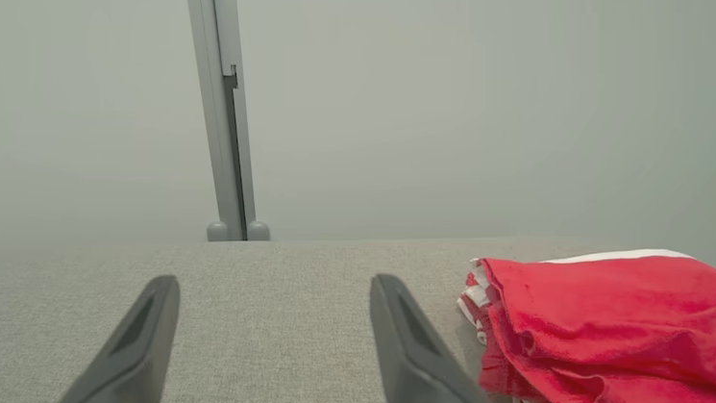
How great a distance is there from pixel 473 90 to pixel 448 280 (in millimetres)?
423

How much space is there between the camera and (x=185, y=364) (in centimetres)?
30.5

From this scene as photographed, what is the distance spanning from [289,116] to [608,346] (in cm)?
60.8

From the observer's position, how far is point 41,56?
694 millimetres

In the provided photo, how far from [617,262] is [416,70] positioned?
1.580ft

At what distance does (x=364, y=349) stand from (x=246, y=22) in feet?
1.809

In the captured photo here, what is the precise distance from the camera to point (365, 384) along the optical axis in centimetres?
30.1

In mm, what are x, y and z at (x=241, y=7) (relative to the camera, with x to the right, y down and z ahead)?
(-170, -283, 697)

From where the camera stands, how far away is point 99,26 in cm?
68.9

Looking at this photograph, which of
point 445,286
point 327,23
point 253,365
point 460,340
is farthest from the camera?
point 327,23

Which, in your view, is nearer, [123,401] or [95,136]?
[123,401]

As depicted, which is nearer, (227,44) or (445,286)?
(445,286)

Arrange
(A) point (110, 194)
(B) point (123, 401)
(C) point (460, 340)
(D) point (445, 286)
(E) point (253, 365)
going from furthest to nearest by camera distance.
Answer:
(A) point (110, 194), (D) point (445, 286), (C) point (460, 340), (E) point (253, 365), (B) point (123, 401)

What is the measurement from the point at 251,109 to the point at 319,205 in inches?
7.90

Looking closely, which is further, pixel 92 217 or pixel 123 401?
pixel 92 217

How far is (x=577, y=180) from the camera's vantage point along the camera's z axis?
33.29 inches

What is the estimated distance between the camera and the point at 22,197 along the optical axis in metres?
0.783

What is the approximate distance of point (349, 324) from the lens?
36.0 centimetres

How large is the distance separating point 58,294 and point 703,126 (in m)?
0.914

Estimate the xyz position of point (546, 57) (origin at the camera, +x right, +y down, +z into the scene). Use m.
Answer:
(0.263, -0.205, 0.762)

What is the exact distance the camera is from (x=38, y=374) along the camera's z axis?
28.6cm

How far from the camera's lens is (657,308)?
0.289 m

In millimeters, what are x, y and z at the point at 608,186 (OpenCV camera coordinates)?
(395, -22, 852)
